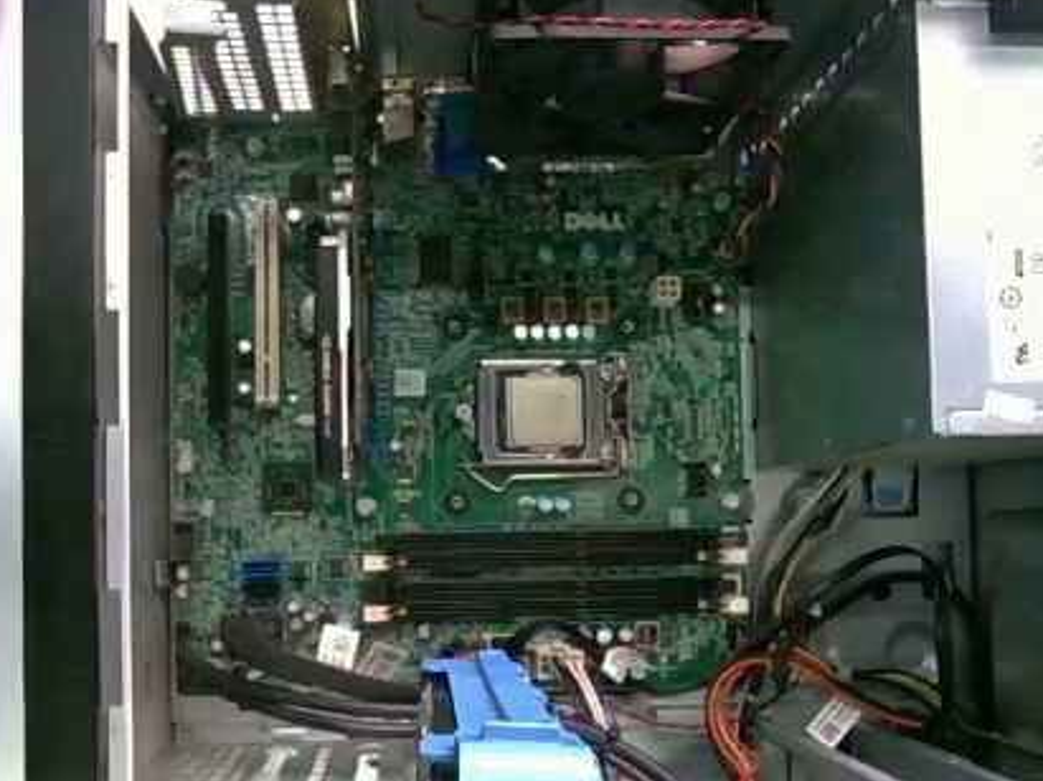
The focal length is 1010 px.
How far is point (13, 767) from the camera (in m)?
0.428
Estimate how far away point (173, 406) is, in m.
0.419
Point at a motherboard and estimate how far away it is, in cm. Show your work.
Position in the image: (458, 374)
Edge pixels: (176, 391), (739, 391)
Apparent size = 739 − 176 = 563 px
Real size ≈ 24.1 cm
Distance from the camera = focal length × real size ÷ apparent size = 1010 × 24.1 ÷ 563 = 43.2 cm
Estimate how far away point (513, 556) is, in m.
0.424
